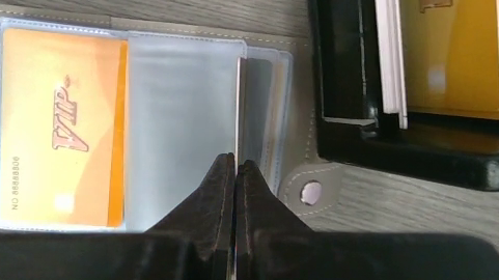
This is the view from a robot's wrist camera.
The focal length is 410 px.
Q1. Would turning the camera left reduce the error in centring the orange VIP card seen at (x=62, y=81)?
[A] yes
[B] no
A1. A

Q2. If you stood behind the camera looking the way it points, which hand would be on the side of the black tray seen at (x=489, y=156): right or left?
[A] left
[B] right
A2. B

